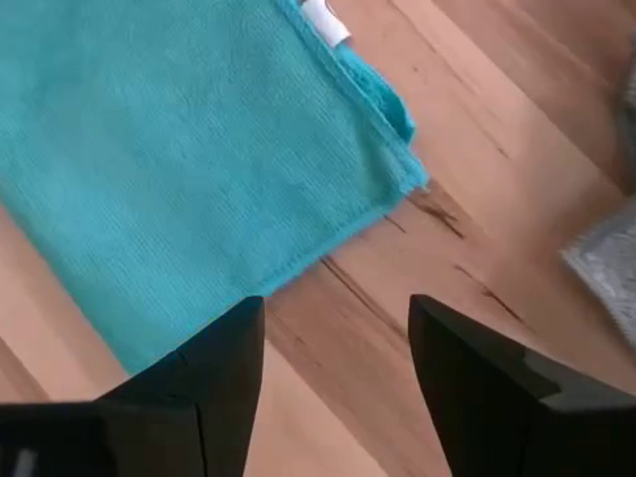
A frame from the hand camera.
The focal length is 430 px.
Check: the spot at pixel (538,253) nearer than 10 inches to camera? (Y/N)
Y

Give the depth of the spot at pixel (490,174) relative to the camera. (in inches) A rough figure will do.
6

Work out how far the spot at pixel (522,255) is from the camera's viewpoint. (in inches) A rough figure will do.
6

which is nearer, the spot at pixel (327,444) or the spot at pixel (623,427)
spot at pixel (623,427)

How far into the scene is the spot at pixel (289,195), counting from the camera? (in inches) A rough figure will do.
6

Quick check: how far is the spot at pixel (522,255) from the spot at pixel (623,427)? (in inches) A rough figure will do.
5

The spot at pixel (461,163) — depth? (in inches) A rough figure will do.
6

